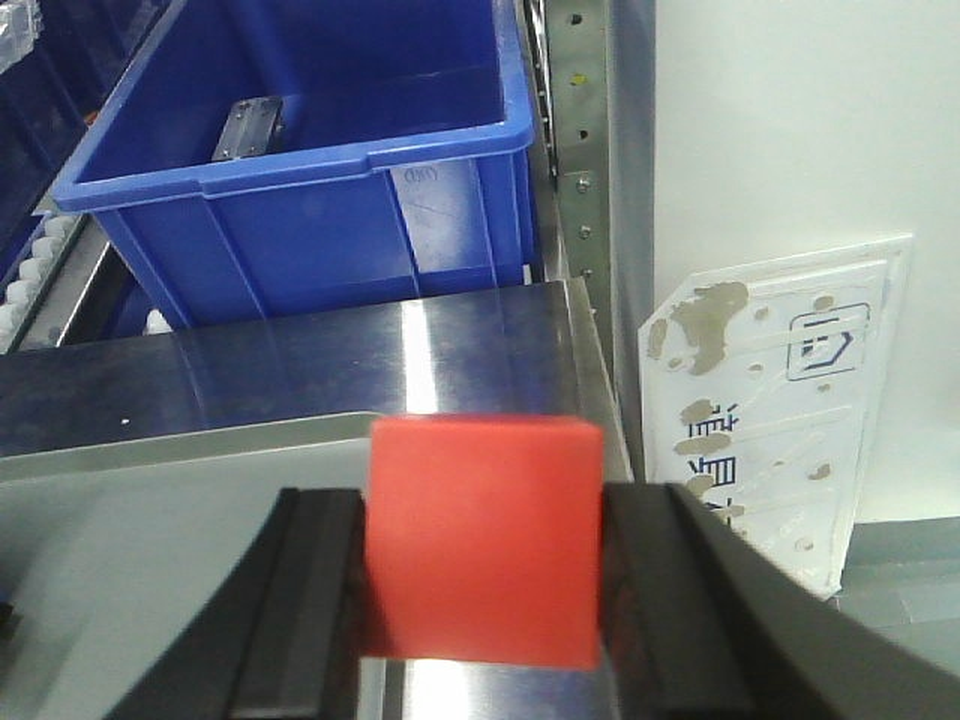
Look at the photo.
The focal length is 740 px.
will need to grip the red block, how wide is it
A. 1.2 centimetres
B. 2.0 centimetres
C. 5.5 centimetres
D. 3.3 centimetres
Answer:
D
